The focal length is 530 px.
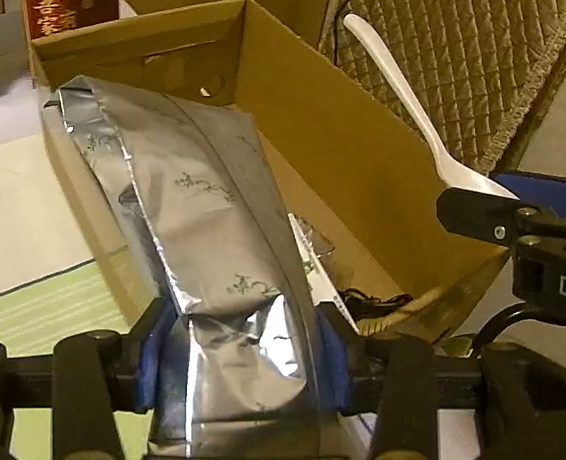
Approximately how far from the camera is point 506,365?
90 mm

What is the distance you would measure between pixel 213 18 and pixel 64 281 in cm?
26.5

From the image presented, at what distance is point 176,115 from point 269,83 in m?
0.366

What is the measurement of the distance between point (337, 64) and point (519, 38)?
371 mm

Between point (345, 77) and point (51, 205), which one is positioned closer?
point (345, 77)

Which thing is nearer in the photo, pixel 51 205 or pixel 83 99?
pixel 83 99

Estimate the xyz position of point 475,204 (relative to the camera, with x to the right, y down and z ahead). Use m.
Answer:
(0.078, -0.009, 0.207)

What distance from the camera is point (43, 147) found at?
1.563ft

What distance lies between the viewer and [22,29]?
601 mm

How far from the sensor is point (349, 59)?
0.899 meters

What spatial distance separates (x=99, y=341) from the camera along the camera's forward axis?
0.097 metres

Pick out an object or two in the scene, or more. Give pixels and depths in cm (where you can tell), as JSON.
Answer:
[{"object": "open cardboard box", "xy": [365, 135], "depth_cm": 40.6}, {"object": "quilted chair", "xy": [458, 28], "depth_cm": 72.1}, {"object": "silver foil pouch", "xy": [200, 220], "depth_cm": 12.1}, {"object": "spoon", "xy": [413, 113]}]

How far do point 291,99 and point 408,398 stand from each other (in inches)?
16.39

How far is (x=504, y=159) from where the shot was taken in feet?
2.617

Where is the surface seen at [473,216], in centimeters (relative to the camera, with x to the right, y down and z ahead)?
(7.7, -0.5, 20.8)

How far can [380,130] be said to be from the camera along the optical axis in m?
0.386

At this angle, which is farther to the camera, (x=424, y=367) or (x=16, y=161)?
(x=16, y=161)

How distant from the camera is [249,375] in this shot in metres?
0.109
